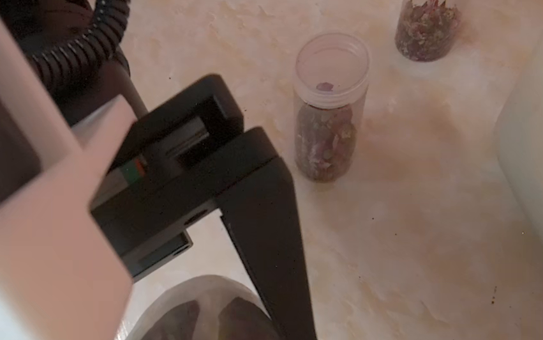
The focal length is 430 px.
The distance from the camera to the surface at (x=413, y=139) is forty-four centimetres.
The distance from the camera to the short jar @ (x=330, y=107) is thirty-three centimetres.
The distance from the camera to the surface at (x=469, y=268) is thirty-eight centimetres.
